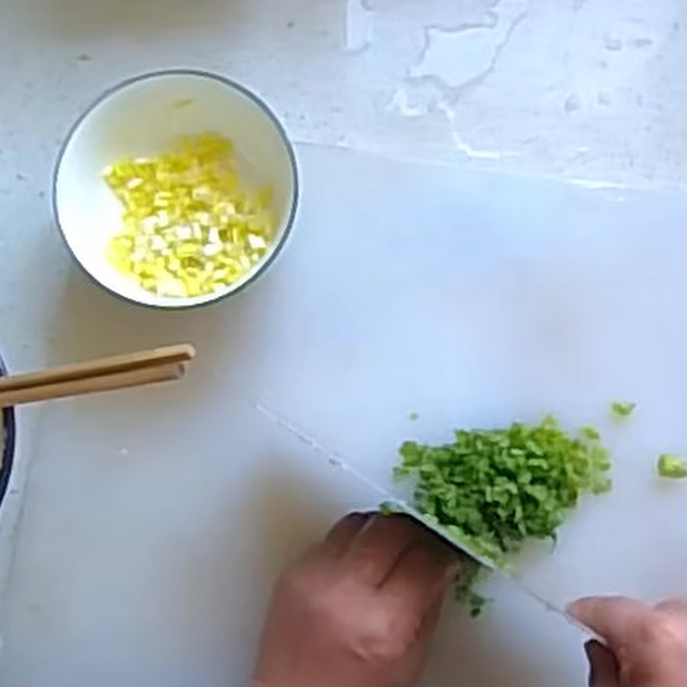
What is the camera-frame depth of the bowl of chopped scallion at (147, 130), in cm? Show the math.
Edge pixels: (53, 188), (298, 188)
True size across the view: about 12.7 cm
Size in the image = 298 - 53 = 245 px
Focal length: about 1010 px
Depth = focal length * true size / size in the image = 1010 * 12.7 / 245 = 52.4 cm
